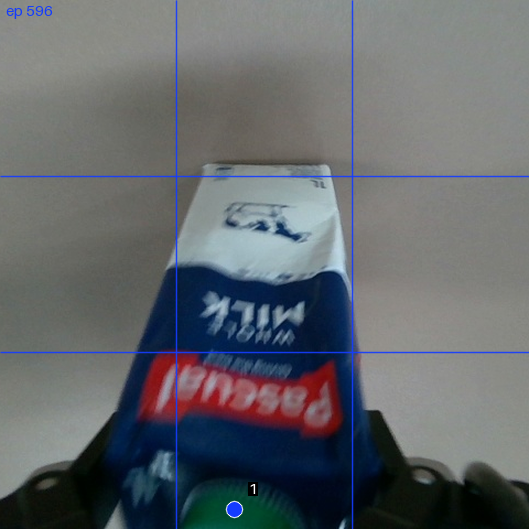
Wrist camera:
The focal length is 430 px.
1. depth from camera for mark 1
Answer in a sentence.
It's 98 mm away.
